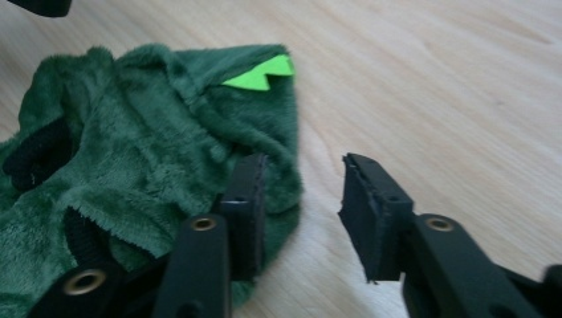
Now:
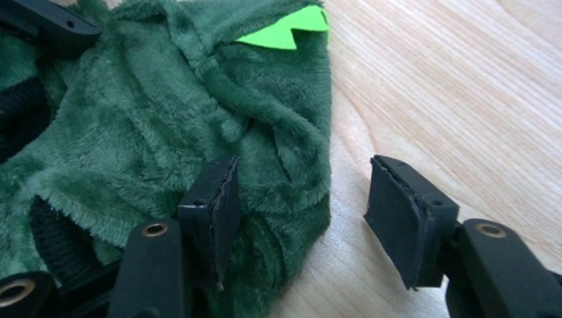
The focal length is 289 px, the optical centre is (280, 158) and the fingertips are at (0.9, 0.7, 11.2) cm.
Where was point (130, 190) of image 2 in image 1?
[138, 202]
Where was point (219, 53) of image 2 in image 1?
[208, 93]
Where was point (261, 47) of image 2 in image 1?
[242, 88]
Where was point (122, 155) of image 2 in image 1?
[131, 175]
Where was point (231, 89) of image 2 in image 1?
[219, 121]
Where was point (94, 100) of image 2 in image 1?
[108, 134]
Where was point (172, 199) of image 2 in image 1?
[170, 209]
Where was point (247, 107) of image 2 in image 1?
[232, 134]
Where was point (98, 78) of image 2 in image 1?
[108, 115]
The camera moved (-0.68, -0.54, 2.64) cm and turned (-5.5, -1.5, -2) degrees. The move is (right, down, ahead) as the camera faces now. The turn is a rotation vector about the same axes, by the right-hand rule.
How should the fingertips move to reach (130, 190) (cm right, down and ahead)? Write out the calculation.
Match in image 1: (138, 202)
Lens distortion: small
Corrected for the turn = (138, 202) rotated by (5.5, 1.5, 2) degrees = (148, 169)
Disparity in y = 169 - 190 = -21 px
Pixels from centre = 169 - 158 = 11 px
Depth = (focal length * move down - pixels from centre * move ahead) / disparity = (289 * (-0.54) - 11 * 2.64) / (-21) = (-156.06 - 29.04) / (-21) = -185.1 / (-21) = 8.8 cm
Right of the camera = (x - centre x) * depth / focal length = (130 - 280) * 8.8 / 289 = -4.6 cm
Down from the camera = (y - centre y) * depth / focal length = (190 - 158) * 8.8 / 289 = 1.0 cm
From the fingertips = (right, down, depth) - fingertips = (-4.6, 1.0, 8.8) - (0.9, 0.7, 11.2) = (-5.5, 0.3, -2.4) cm
Between the fingers? no
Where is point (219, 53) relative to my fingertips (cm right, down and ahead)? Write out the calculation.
Match in image 1: (208, 93)
Lens distortion: small
Corrected for the turn = (208, 93) rotated by (5.5, 1.5, 2) degrees = (217, 61)
Disparity in y = 61 - 53 = 8 px, too small to triangulate
Estimated depth: about 12.6 cm
Right of the camera = (x - centre x) * depth / focal length = (219 - 280) * 12.6 / 289 = -2.7 cm
Down from the camera = (y - centre y) * depth / focal length = (53 - 158) * 12.6 / 289 = -4.6 cm
From the fingertips = (right, down, depth) - fingertips = (-2.7, -4.6, 12.6) - (0.9, 0.7, 11.2) = (-3.6, -5.3, 1.4) cm
Between the fingers? no
